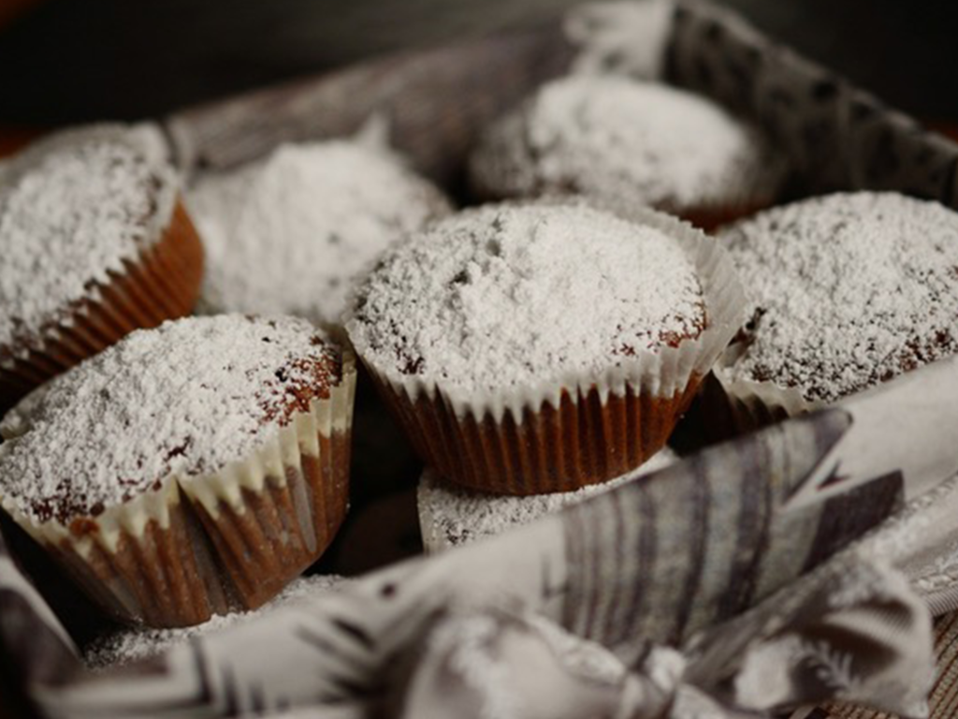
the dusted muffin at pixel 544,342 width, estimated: 7 centimetres.
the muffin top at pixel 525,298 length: 6 centimetres.
